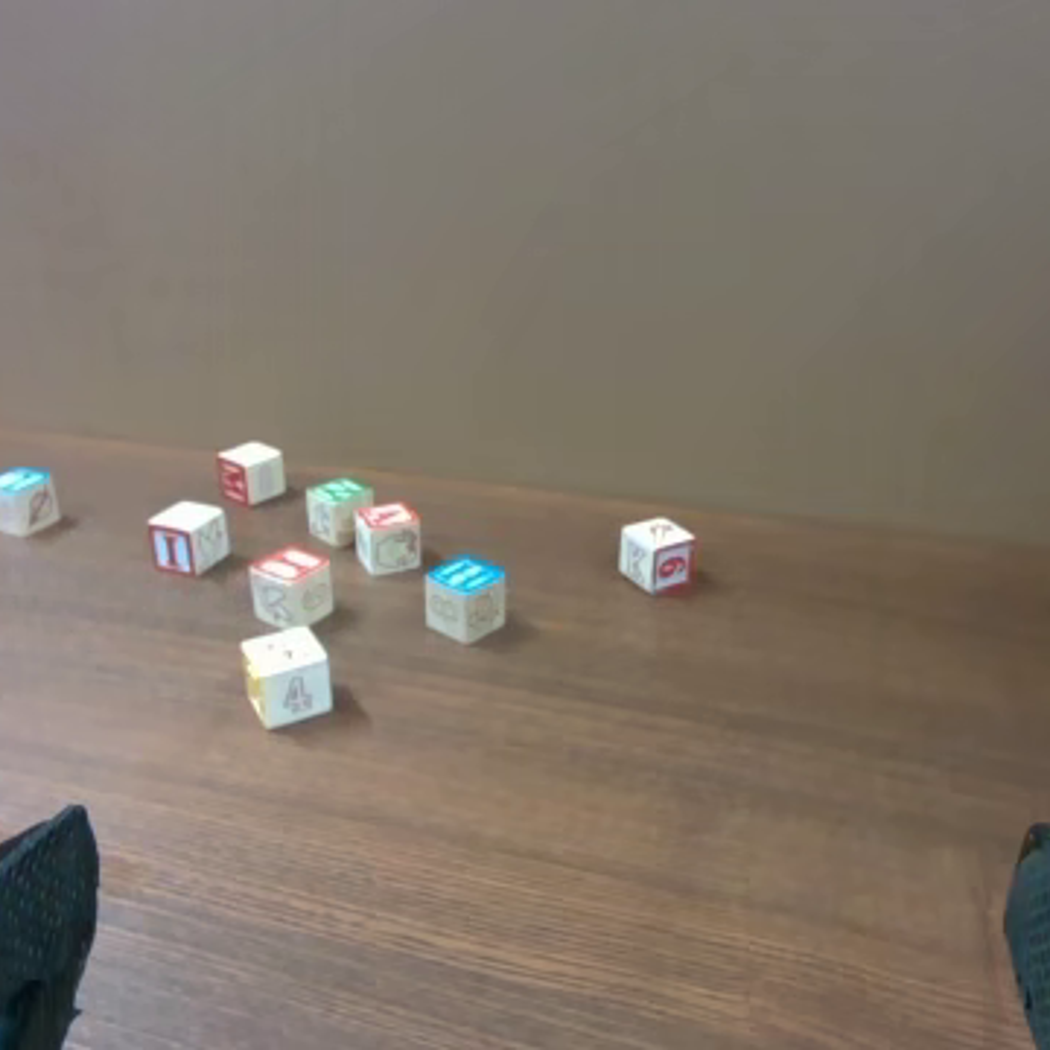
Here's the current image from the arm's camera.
compared to the cat cube located at <191, 543>, the blue-faced cube located at <16, 491> is more to the left in this shot.
In this picture, the cream cube located at <657, 543> is positioned, with respect to the cat cube located at <191, 543>, to the right.
